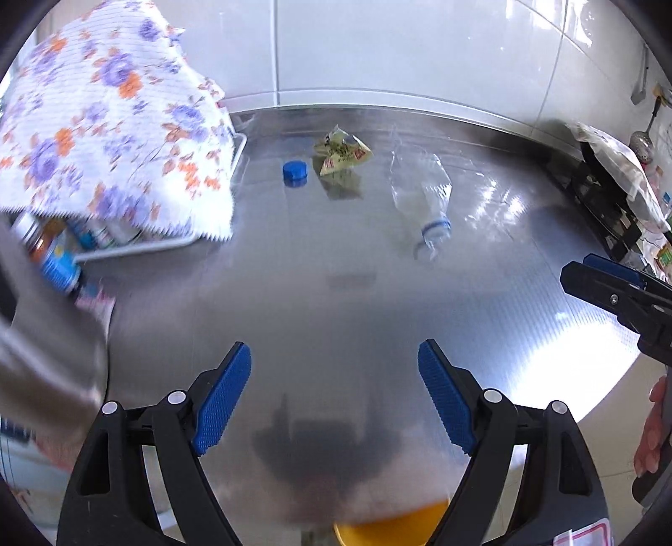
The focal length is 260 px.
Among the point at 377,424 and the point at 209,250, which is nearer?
the point at 377,424

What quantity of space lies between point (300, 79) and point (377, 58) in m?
0.133

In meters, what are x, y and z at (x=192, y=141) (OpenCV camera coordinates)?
(-0.151, -0.142, 0.218)

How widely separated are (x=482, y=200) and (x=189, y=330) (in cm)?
38.2

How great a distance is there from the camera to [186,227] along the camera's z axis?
0.215 meters

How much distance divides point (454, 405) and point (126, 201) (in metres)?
0.295

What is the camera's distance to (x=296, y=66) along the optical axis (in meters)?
0.309

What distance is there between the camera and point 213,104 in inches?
9.26

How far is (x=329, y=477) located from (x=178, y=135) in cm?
33.3

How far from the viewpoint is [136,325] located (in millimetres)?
184

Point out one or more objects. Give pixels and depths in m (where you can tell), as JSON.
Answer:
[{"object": "blue cap", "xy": [293, 172], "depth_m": 0.300}, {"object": "clear plastic bottle", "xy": [422, 197]}, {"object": "black stove", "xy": [608, 201]}, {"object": "crumpled yellow wrapper", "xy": [342, 153], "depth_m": 0.304}, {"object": "floral cloth", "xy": [113, 125]}, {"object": "steel counter", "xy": [524, 318], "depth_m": 0.206}]

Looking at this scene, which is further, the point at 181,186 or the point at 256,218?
the point at 256,218

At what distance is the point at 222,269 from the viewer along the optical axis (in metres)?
0.225

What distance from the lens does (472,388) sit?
75 mm

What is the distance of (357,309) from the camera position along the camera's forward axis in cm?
20.9

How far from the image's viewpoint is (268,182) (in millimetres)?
307

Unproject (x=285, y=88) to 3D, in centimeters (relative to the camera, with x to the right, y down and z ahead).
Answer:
(-8.1, -30.8, 33.9)

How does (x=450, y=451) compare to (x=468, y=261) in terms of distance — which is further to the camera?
(x=468, y=261)
